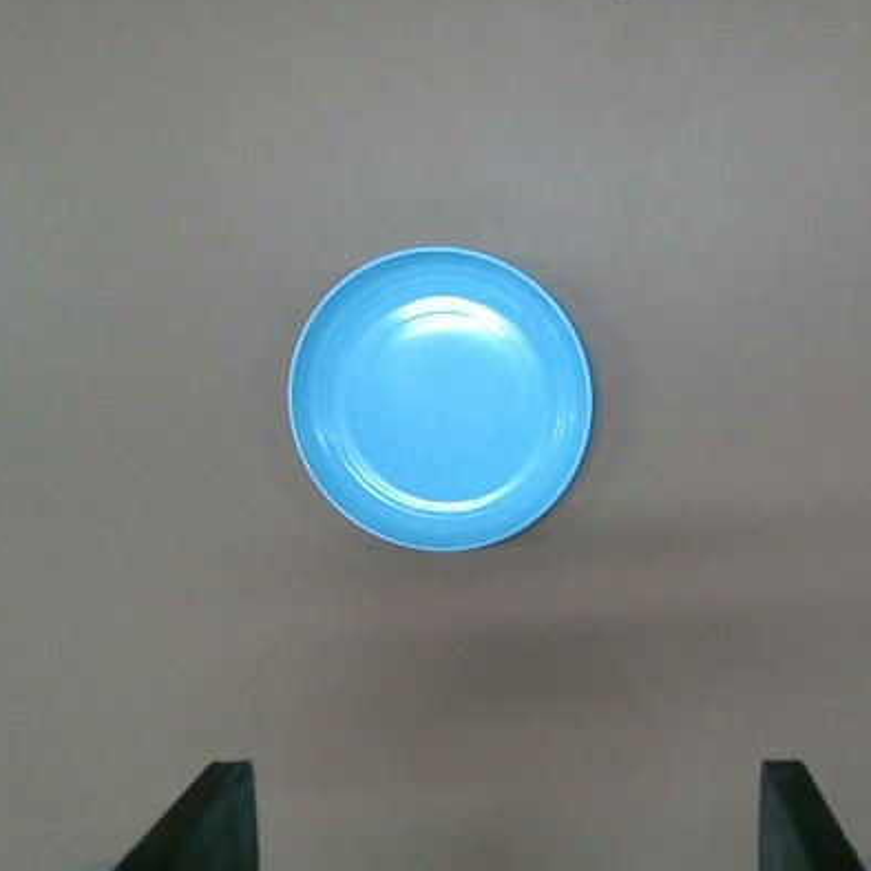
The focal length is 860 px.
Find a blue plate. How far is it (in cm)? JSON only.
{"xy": [441, 379], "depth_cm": 57.2}
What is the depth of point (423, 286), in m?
0.561
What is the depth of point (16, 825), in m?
0.623
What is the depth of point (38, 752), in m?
0.616
